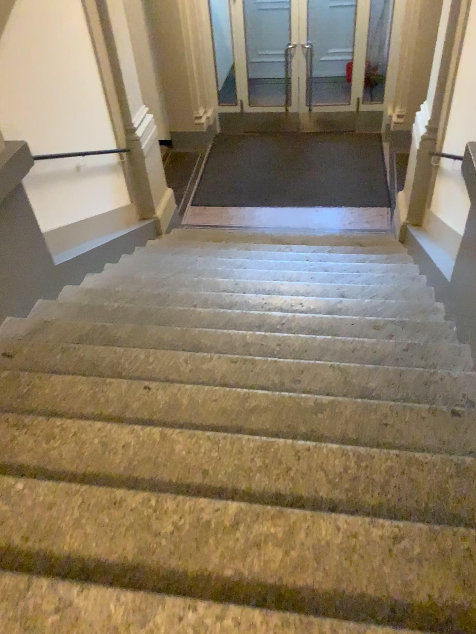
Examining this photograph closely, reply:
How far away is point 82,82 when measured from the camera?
4.25 m

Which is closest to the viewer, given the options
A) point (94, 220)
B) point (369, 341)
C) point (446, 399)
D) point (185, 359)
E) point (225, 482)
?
point (225, 482)

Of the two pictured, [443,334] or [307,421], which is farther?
[443,334]

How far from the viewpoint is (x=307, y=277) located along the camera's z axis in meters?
4.14

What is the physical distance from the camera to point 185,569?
1.42 metres

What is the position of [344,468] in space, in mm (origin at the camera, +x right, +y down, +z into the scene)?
(363, 533, 1771)

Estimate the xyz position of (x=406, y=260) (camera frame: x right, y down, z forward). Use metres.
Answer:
(1.48, -0.44, 4.58)

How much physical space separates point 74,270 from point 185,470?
264 centimetres

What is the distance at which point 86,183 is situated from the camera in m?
4.40

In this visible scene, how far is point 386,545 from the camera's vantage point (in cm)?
142

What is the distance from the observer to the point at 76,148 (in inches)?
167

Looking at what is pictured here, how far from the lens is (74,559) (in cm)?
146

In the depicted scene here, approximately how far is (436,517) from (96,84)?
171 inches

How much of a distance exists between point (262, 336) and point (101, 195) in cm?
252

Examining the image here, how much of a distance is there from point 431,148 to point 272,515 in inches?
155

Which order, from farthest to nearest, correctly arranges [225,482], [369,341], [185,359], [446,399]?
1. [369,341]
2. [185,359]
3. [446,399]
4. [225,482]

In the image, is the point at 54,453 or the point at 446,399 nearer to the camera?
the point at 54,453

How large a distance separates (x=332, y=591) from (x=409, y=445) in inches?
27.9

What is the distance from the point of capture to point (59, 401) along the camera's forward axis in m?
2.23

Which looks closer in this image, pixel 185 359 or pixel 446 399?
pixel 446 399

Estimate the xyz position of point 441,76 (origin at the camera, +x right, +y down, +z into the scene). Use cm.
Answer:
(166, -190, 427)

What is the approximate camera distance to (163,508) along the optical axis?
5.11 ft

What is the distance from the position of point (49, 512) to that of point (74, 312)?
192 cm
